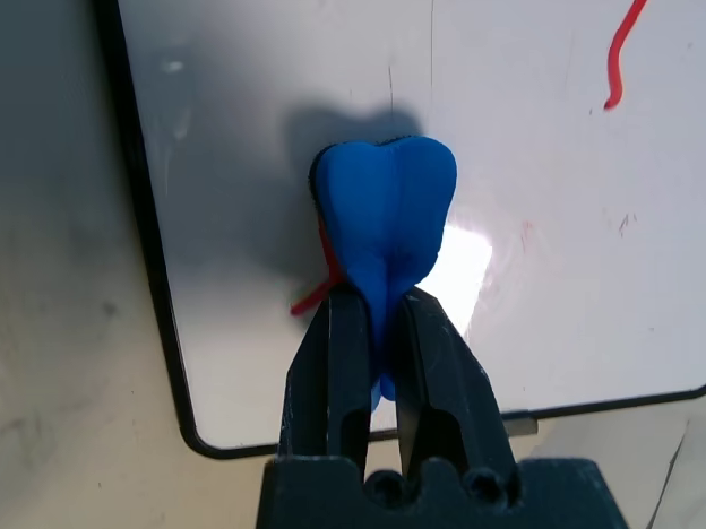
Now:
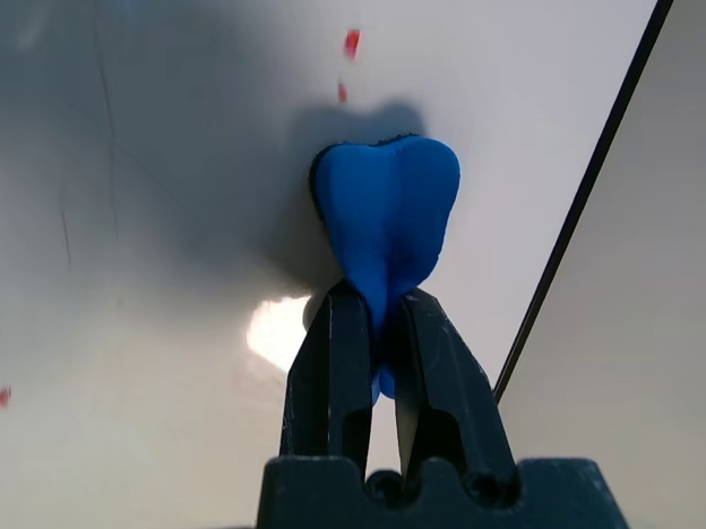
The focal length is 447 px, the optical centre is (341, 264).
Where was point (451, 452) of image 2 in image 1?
on the gripper
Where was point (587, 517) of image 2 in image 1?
on the gripper
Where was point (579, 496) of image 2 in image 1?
on the gripper
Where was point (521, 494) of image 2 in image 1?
on the gripper
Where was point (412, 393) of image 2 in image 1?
on the gripper
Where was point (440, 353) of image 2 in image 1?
on the gripper
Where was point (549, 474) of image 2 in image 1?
on the gripper
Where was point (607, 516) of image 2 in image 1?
on the gripper
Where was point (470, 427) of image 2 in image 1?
on the gripper
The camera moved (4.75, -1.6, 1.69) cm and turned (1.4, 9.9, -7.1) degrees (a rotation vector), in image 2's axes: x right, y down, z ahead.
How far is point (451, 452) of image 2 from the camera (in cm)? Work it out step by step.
In image 1: it moves with the camera, so can't triangulate
Estimated depth: about 7.8 cm
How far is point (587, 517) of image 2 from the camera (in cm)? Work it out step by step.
In image 1: it moves with the camera, so can't triangulate
Estimated depth: about 6.1 cm
